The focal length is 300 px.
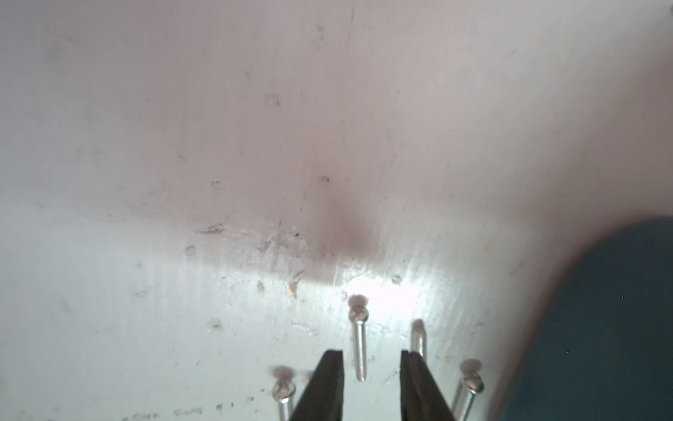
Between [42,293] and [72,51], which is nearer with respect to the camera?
[72,51]

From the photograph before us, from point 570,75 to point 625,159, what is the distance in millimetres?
38

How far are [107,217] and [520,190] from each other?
148mm

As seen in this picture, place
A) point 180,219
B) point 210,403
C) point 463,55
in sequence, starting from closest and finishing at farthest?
point 463,55 < point 180,219 < point 210,403

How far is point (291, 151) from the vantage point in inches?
4.09

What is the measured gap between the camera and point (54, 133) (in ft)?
0.347

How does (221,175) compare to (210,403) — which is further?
(210,403)

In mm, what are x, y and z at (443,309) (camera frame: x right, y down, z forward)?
(45, 38, 122)

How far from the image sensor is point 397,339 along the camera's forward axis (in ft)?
0.417

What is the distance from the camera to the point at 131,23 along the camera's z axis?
0.309ft

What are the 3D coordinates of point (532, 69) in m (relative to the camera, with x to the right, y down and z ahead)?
(0.065, -0.044, 0.091)

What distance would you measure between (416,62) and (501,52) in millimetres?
28

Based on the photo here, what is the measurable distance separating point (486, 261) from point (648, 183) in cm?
6.7

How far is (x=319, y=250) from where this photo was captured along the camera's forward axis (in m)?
0.115

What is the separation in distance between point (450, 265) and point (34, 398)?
0.178 m

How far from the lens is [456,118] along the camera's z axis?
0.098 m

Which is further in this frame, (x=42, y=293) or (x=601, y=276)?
(x=42, y=293)

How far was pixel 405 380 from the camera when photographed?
82 millimetres

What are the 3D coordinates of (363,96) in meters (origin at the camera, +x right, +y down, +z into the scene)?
(0.009, -0.035, 0.097)

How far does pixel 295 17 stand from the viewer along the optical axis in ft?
0.299

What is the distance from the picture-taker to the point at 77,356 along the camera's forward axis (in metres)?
0.134

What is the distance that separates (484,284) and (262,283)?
0.088 metres

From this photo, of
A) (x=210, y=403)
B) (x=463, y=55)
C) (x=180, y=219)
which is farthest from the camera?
(x=210, y=403)
